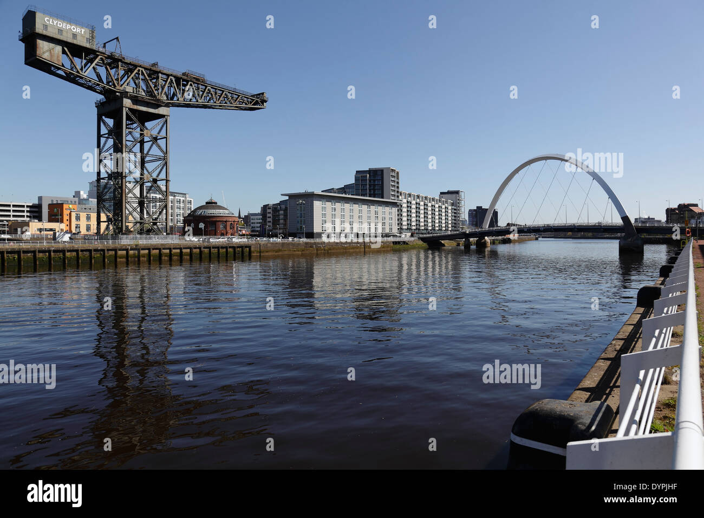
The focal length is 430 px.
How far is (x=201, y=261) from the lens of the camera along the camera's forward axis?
71312mm

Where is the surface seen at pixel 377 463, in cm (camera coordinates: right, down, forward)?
(44, 352, 749)

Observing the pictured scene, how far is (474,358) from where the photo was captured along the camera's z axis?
14094 mm

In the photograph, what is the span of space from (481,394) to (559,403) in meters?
4.25

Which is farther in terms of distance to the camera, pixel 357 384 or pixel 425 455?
pixel 357 384

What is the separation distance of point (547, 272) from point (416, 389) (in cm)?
4582

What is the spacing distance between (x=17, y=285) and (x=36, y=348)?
27.4 meters

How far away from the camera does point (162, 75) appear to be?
70.9 m

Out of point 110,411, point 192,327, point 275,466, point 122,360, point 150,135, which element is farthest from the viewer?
point 150,135

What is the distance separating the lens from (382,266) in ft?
202

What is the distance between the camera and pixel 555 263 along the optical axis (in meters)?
68.0

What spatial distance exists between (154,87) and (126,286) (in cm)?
4757

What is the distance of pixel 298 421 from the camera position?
930 cm

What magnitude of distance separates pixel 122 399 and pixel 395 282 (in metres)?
31.4

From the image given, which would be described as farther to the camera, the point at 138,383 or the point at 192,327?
the point at 192,327

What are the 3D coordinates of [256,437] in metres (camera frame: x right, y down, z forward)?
(-1.88, 3.52, 8.55)

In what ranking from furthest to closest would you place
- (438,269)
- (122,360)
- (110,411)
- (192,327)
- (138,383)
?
(438,269) → (192,327) → (122,360) → (138,383) → (110,411)

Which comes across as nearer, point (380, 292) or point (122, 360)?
point (122, 360)

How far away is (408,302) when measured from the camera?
2733cm

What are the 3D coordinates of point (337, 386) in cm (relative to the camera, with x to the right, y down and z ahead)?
(-38, 339, 1153)

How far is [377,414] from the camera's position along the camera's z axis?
31.6ft

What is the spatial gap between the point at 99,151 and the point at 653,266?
269ft

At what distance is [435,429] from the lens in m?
8.82
